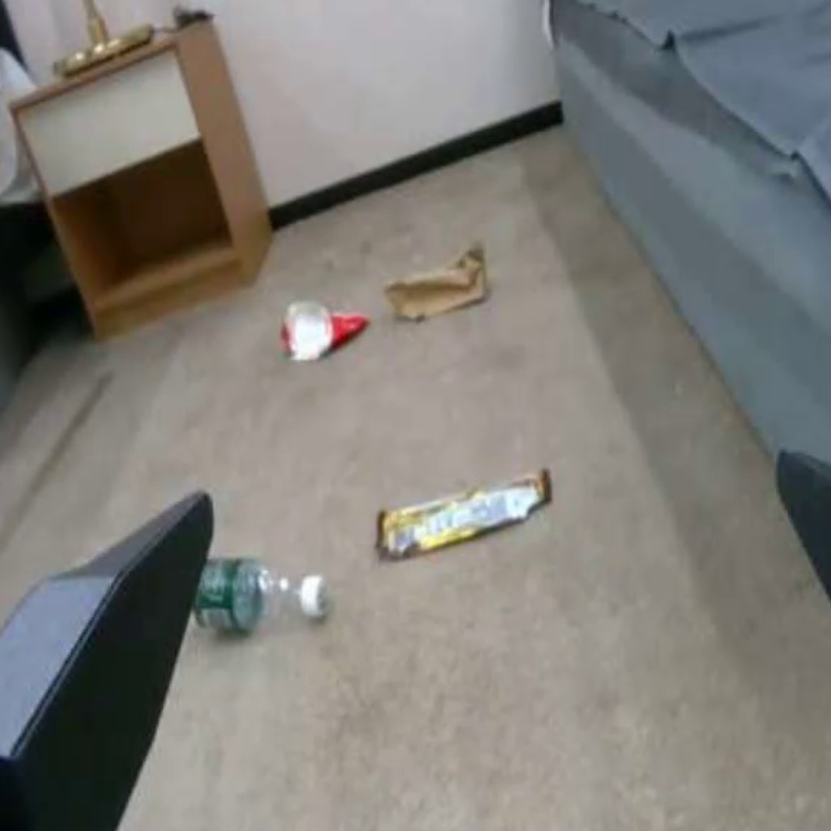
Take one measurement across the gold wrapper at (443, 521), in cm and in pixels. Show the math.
True size ≈ 20.5 cm
Opposite edges: (378, 538), (552, 494)
Apparent size = √((552 - 378)² + (538 - 494)²) = 179 px
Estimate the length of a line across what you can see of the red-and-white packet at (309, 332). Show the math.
True size ≈ 12.1 cm
Opposite edges: (282, 325), (346, 342)
Apparent size = √((346 - 282)² + (342 - 325)²) = 66 px
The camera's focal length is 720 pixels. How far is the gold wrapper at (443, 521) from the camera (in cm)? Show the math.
Depth = focal length × true size / apparent size = 720 × 20.5 / 179 = 82.5 cm
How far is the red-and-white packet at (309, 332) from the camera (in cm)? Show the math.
Depth = focal length × true size / apparent size = 720 × 12.1 / 66 = 132.0 cm
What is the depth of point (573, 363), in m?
1.012
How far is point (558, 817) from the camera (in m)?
0.540
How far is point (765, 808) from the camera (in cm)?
50.0
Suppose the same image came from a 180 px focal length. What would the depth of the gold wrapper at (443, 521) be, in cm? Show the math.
Depth = focal length × true size / apparent size = 180 × 20.5 / 179 = 20.6 cm
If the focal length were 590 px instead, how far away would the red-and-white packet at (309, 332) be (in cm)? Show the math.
Depth = focal length × true size / apparent size = 590 × 12.1 / 66 = 108.2 cm
